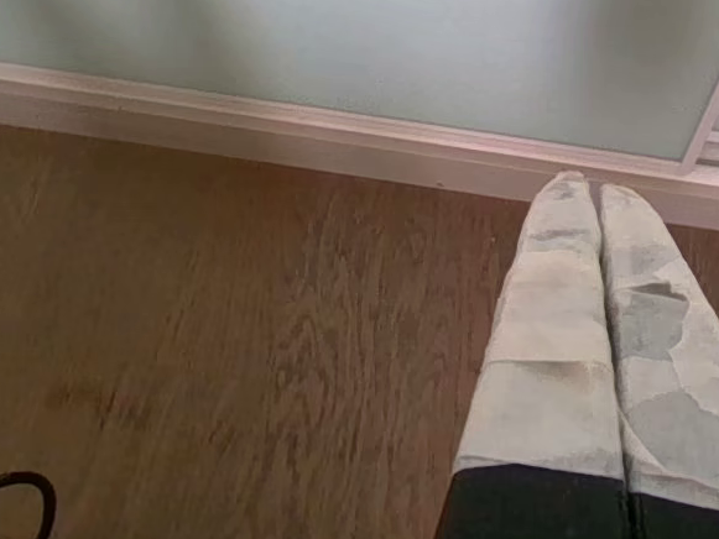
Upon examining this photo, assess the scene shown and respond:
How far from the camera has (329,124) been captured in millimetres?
746

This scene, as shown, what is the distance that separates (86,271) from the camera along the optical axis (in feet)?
2.605

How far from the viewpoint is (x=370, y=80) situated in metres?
0.680

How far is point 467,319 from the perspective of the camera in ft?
2.401

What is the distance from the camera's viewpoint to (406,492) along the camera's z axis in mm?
678

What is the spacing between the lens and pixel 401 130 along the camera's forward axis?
2.402ft

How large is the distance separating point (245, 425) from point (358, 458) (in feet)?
0.334

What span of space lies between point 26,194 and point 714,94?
2.118 ft

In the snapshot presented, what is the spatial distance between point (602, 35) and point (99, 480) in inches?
21.40

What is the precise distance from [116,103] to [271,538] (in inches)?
16.68

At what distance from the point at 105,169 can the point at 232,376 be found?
0.255m

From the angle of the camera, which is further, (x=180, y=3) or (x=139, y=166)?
(x=139, y=166)

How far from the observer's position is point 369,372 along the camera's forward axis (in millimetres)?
723

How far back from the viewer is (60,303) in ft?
2.572

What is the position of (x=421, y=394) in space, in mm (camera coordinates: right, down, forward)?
(58, 111, 709)

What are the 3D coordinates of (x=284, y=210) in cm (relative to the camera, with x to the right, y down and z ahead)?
(-6.8, -5.8, 79.8)

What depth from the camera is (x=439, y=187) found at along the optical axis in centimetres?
78.6

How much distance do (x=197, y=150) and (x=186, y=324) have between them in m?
0.182

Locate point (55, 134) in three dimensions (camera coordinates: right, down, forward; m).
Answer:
(-0.296, -0.137, 0.859)
